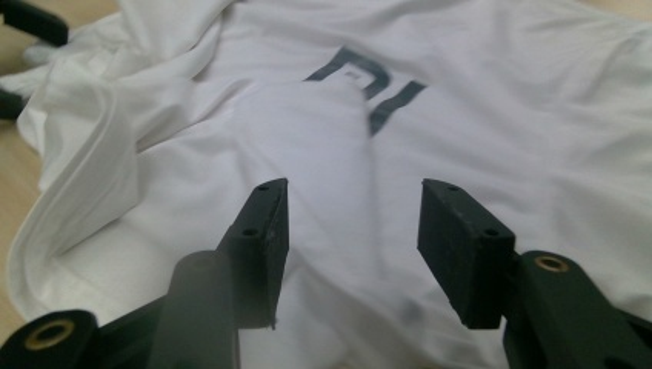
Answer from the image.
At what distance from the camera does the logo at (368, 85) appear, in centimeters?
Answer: 20.1 centimeters
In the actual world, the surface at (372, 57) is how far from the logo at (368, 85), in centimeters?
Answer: 2.8 centimeters
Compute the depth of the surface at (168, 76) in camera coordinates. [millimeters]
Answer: 216 millimeters
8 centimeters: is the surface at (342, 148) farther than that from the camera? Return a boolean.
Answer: True
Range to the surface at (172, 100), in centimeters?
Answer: 19.9 centimeters
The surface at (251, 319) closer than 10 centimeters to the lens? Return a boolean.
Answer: True
